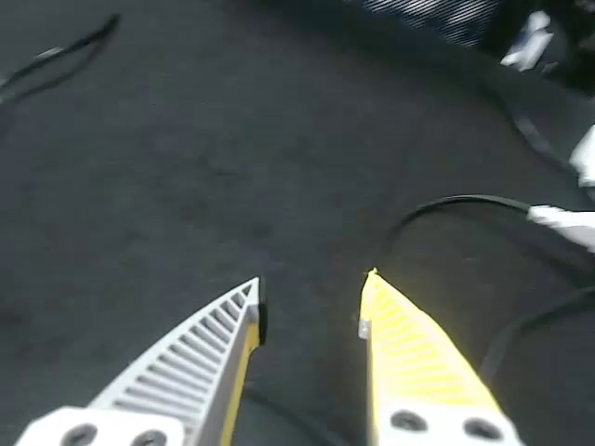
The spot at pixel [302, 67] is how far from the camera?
About 0.32 m
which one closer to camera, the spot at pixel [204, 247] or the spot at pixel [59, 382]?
The spot at pixel [59, 382]
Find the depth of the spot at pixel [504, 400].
About 0.20 m
